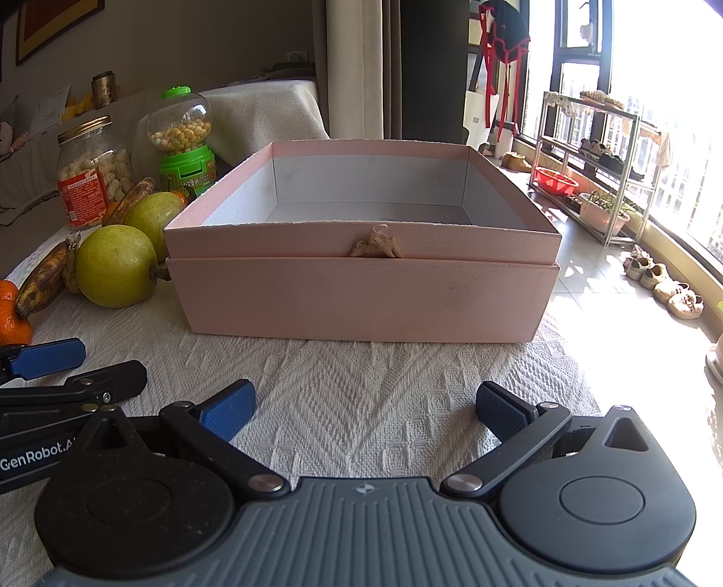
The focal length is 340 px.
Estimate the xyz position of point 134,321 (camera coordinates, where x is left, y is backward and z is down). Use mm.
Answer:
(156, -189, 11)

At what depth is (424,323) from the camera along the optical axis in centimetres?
16.0

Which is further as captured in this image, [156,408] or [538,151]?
[538,151]

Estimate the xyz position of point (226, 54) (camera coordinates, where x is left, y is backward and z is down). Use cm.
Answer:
(49.9, -89.0, -90.3)

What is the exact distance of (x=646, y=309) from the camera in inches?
41.81

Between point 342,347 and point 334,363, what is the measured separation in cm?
1.1

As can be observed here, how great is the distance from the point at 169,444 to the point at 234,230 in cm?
9.2

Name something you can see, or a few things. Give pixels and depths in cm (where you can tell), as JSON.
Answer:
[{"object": "open pink box", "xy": [361, 297], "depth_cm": 15.0}, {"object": "shoe rack", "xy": [596, 166]}]

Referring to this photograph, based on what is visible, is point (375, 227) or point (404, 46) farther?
point (404, 46)

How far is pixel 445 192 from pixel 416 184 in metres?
0.03

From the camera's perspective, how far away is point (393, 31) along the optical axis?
44.7 cm

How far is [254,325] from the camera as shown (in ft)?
0.55

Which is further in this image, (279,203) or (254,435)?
(279,203)

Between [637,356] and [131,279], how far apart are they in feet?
4.29

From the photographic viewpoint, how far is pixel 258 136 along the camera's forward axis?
33.9cm

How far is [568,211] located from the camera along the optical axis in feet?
5.74

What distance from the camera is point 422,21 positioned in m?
0.65

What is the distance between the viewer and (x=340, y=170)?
0.30 meters
